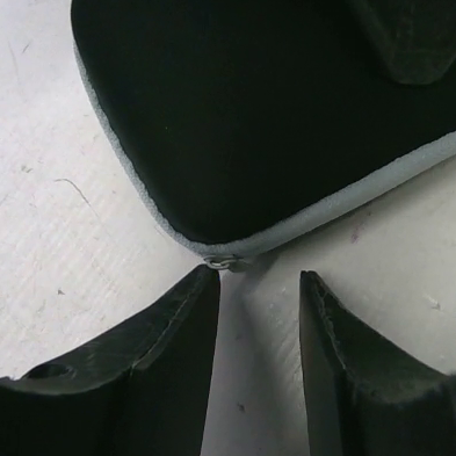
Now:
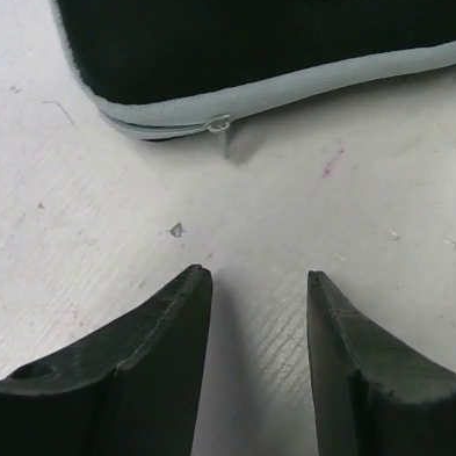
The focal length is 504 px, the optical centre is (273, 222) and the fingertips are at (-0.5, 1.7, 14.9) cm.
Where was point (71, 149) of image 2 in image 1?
[86, 229]
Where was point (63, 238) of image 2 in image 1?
[85, 325]
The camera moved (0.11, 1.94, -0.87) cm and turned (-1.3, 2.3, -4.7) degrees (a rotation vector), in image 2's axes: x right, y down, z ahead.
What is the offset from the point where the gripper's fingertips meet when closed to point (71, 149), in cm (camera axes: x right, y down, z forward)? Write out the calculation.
In image 1: (86, 229)
Lens distortion: small
Corrected for the turn = (86, 229) rotated by (1.3, -2.3, 4.7) degrees = (63, 201)
Parallax in y = 201 − 149 = 52 px
Pixels from centre = 201 − 222 = -21 px
Depth = (focal length × move down − pixels from centre × move ahead) / parallax = (504 × 1.94 − (-21) × (-0.87)) / 52 = (977.76 − 18.27) / 52 = 959.49 / 52 = 18.5 cm
Right of the camera = (x − centre x) × depth / focal length = (71 − 273) × 18.5 / 504 = -7.4 cm
Down from the camera = (y − centre y) × depth / focal length = (149 − 222) × 18.5 / 504 = -2.7 cm
Offset = (right, down, depth) − fingertips = (-7.4, -2.7, 18.5) − (-0.5, 1.7, 14.9) = (-6.9, -4.4, 3.6) cm
Between the fingers? no
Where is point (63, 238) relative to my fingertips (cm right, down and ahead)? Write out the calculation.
In image 1: (85, 325)
Lens distortion: small
Corrected for the turn = (85, 325) rotated by (1.3, -2.3, 4.7) degrees = (55, 298)
Parallax in y = 298 − 238 = 60 px
Pixels from centre = 298 − 222 = 76 px
Depth = (focal length × move down − pixels from centre × move ahead) / parallax = (504 × 1.94 − 76 × (-0.87)) / 60 = (977.76 − (-66.12)) / 60 = 1043.88 / 60 = 17.4 cm
Right of the camera = (x − centre x) × depth / focal length = (63 − 273) × 17.4 / 504 = -7.2 cm
Down from the camera = (y − centre y) × depth / focal length = (238 − 222) × 17.4 / 504 = 0.6 cm
Offset = (right, down, depth) − fingertips = (-7.2, 0.6, 17.4) − (-0.5, 1.7, 14.9) = (-6.7, -1.1, 2.5) cm
Between the fingers? no
